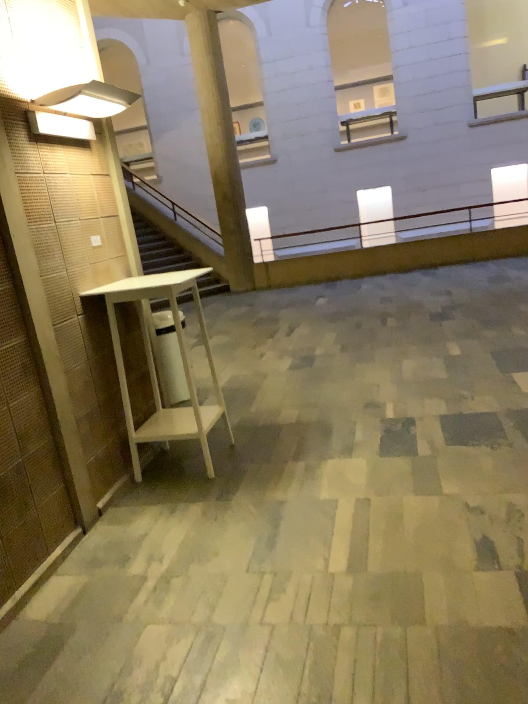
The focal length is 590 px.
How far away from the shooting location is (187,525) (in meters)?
2.96

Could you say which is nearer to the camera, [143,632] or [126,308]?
[143,632]

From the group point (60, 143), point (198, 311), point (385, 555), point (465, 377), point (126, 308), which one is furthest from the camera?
point (465, 377)

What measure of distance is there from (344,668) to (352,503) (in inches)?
41.4

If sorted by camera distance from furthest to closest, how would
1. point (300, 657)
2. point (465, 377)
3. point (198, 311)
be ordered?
1. point (465, 377)
2. point (198, 311)
3. point (300, 657)

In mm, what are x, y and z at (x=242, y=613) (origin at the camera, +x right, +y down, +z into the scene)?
(-80, 1037, 2260)

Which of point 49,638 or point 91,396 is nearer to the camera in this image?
point 49,638

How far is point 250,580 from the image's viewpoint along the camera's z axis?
245 centimetres

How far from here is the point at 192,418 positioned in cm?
363

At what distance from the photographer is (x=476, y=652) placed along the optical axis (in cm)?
189

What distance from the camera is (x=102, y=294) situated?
3258 mm

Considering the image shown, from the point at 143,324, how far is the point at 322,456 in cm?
135

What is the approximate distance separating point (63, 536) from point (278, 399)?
2.16m

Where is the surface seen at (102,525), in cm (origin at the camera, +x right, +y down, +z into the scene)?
(-84, 95, 307)

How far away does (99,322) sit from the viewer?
11.1 feet

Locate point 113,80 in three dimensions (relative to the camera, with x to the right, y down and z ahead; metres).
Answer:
(-0.99, -1.74, 3.86)

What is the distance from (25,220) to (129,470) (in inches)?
61.7

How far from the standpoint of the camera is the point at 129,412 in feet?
11.6

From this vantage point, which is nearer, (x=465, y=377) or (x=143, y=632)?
(x=143, y=632)

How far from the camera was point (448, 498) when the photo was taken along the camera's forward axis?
2824mm

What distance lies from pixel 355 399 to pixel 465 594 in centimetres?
228

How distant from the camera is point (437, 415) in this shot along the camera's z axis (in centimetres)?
383

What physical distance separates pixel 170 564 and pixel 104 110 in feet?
7.62
